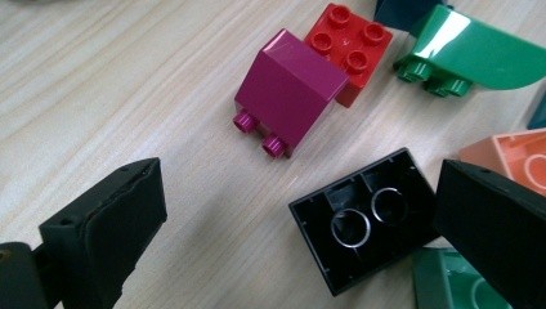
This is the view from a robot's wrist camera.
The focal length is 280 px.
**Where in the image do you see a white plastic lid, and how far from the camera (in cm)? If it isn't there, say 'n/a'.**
n/a

**Given the magenta brick at (290,90) and the point at (514,291), return the one farther from the camera. Reply in plain English. If it isn't there, say 'n/a'.**
Given the magenta brick at (290,90) and the point at (514,291), the farther one from the lens is the magenta brick at (290,90).

**Could you check if the orange brick at (514,160) is closer to the camera than 20 cm? If it isn't there, say 'n/a'.**
Yes

